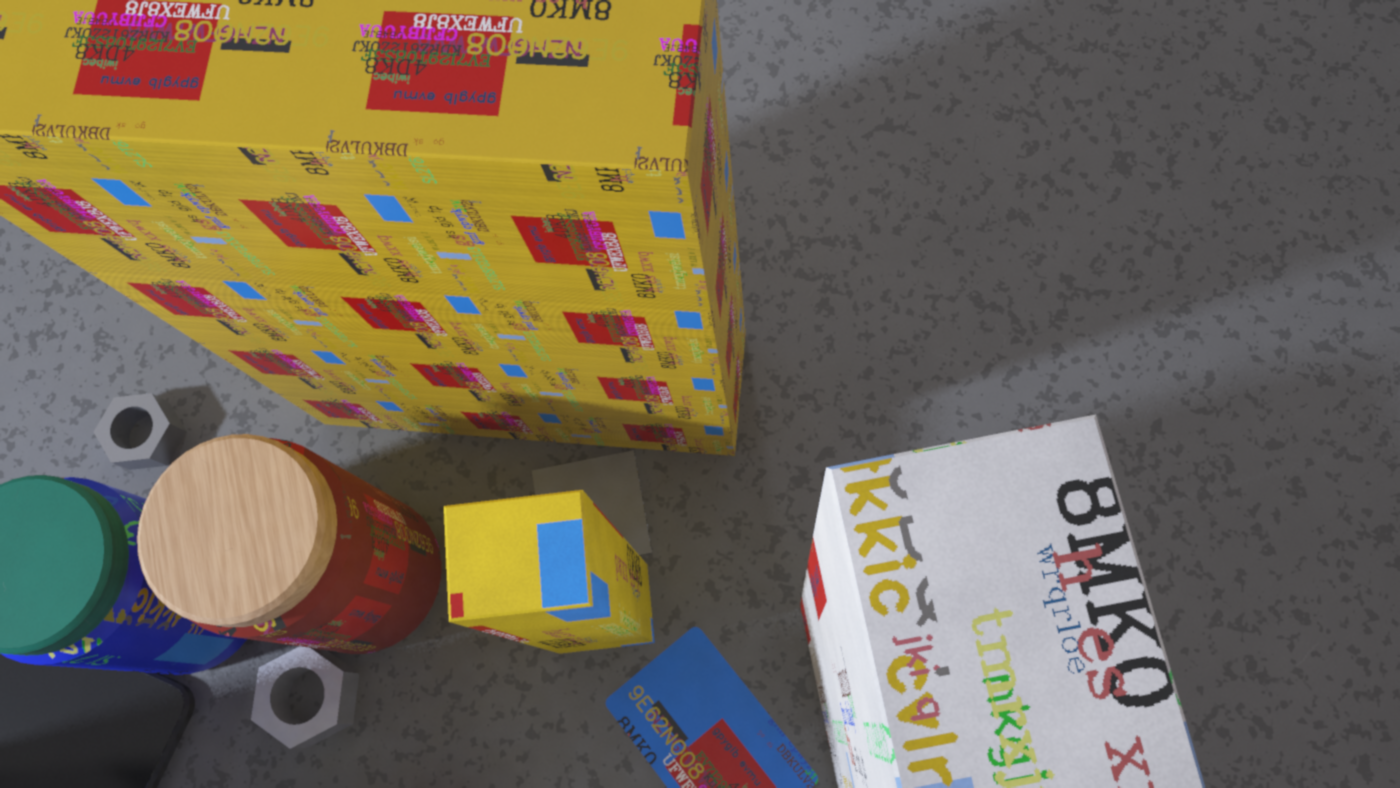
Range to the card @ (705,723) in inches? Tell me briefly.
The scene depth at the card @ (705,723) is 20 in.
Depth-wise, which is further back, the box @ (546,574) or the nut @ (278,691)? Answer in a sentence.
Comparing the nut @ (278,691) and the box @ (546,574), the more distant object is the nut.
Say the depth of the spot at pixel (506,703). (in inches) Answer in a sentence.
From where the picture was taken, the spot at pixel (506,703) is about 20 in away.
distance camera the spot at pixel (898,90)
(in inches) Answer in a sentence.
In camera coordinates, the spot at pixel (898,90) has a depth of 23 in.
farther from camera: the spot at pixel (543,303) or the spot at pixel (543,397)? Answer in a sentence.
For the spot at pixel (543,303) versus the spot at pixel (543,397), the deeper object is the spot at pixel (543,397).
Please determine how far apart the nut @ (278,691) and the spot at pixel (898,90) are. (in inches) Answer in a sentence.
From the nut @ (278,691) to the spot at pixel (898,90) it is 16 in.
How distant is the card @ (705,723) from the box @ (546,574) in inches? Answer in a sentence.
The direct distance between the box @ (546,574) and the card @ (705,723) works out to 8 in.
Verify: the spot at pixel (41,77) has smaller depth from the camera than the spot at pixel (651,681). (yes/no)
yes
